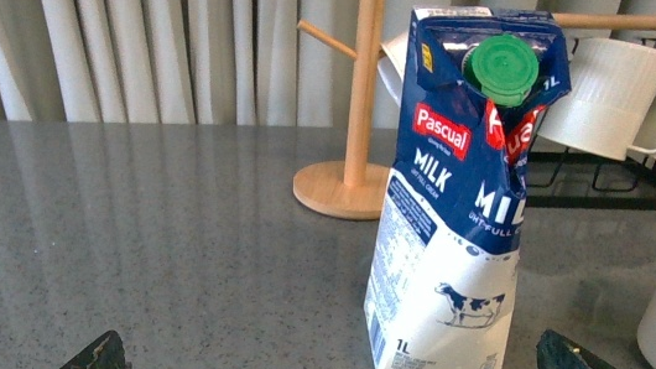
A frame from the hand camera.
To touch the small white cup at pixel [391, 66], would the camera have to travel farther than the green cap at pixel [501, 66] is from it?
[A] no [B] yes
B
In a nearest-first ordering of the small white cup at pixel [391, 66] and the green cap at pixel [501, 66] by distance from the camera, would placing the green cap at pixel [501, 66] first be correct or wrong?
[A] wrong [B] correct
B
